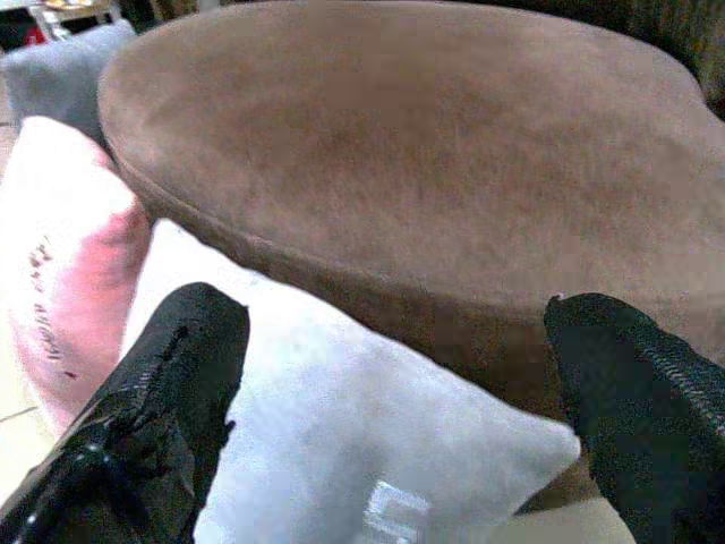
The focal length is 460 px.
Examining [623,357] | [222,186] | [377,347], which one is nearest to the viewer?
[623,357]

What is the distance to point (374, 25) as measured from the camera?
1.420 ft

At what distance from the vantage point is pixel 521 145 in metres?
0.270

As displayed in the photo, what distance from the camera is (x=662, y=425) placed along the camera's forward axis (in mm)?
68

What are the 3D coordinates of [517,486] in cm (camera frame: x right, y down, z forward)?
(7.4, 10.5, 21.9)

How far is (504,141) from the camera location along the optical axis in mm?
272

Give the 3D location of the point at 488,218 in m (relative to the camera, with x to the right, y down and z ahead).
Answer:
(0.065, -0.025, 0.238)

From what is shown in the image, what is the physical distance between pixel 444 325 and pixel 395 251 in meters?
0.047

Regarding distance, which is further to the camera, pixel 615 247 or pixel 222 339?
pixel 615 247

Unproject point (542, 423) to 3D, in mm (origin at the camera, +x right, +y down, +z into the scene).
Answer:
(86, 75, 220)

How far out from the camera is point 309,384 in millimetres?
225

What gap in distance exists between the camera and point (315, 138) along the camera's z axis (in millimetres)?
283

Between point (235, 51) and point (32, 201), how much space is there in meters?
0.210

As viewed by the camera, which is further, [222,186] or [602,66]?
[602,66]

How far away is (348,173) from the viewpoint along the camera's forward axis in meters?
0.260

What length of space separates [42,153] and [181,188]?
248 millimetres

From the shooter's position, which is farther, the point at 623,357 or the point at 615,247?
the point at 615,247

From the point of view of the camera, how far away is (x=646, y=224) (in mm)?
237

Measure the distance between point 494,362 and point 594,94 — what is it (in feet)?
0.692

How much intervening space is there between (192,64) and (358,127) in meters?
0.209

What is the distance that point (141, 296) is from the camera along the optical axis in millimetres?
290

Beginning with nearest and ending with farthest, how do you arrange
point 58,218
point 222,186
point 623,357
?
1. point 623,357
2. point 222,186
3. point 58,218

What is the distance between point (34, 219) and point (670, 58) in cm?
57.4
